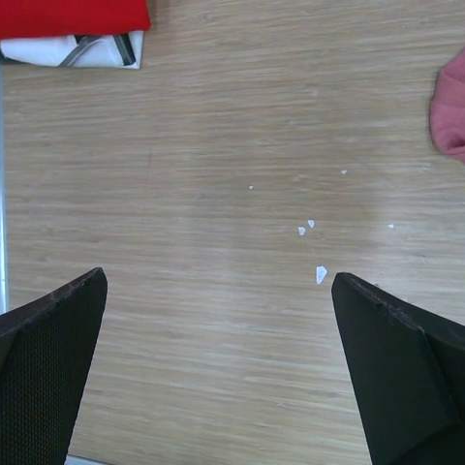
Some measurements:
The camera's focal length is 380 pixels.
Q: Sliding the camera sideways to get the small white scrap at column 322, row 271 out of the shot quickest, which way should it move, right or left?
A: left
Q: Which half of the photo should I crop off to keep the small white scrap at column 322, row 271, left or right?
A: left
